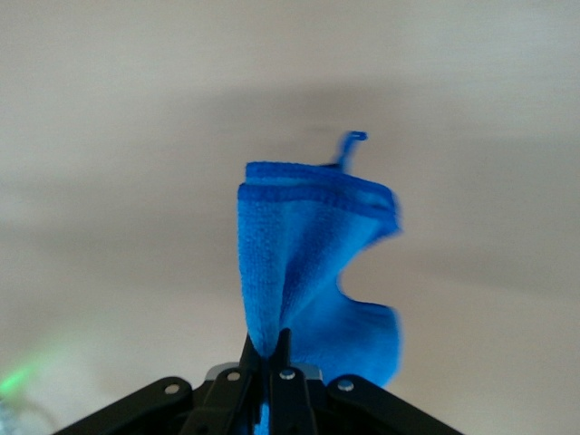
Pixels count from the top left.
The spot at (530, 352) appears at a camera distance of 378mm.
The range from the camera to the towel at (308, 263) is 162mm.
The distance between the lens and the spot at (292, 268) is 161mm.
